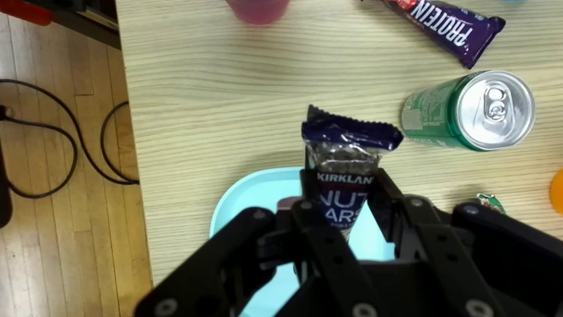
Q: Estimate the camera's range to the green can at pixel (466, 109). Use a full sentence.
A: Measured from the camera, the green can at pixel (466, 109) is 218 millimeters away.
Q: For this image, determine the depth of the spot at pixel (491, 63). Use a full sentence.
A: In this image, the depth of the spot at pixel (491, 63) is roughly 321 millimeters.
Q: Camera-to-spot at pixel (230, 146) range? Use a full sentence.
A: Along the camera's viewing axis, the spot at pixel (230, 146) is 324 millimeters out.
